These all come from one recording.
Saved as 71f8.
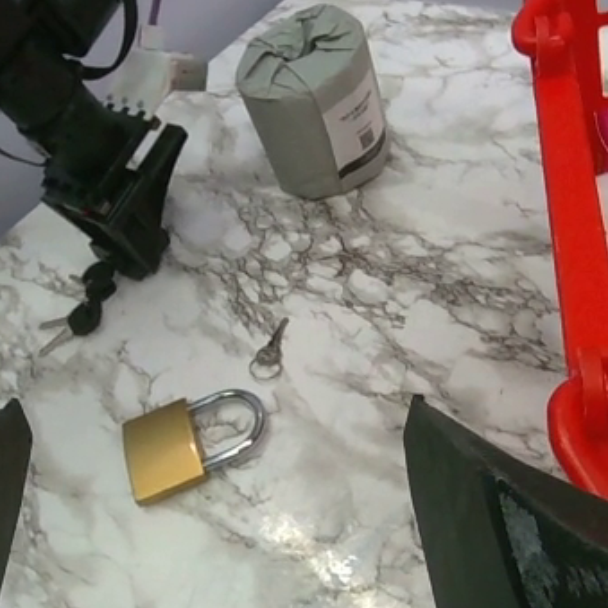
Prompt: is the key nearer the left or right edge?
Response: left

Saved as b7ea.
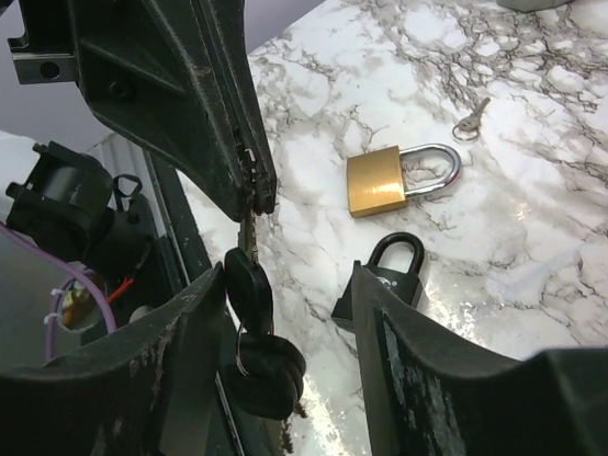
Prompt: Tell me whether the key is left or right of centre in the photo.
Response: right

